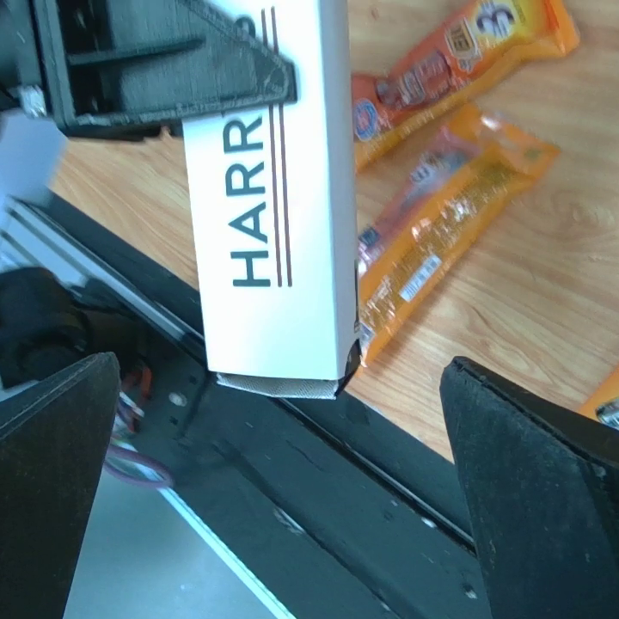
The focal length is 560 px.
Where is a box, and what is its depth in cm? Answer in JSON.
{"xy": [272, 153], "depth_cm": 19.5}
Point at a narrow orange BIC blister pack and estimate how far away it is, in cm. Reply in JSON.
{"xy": [501, 33], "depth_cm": 32.3}
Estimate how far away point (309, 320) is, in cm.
20.2
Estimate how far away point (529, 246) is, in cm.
33.2
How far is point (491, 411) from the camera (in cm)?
11.4
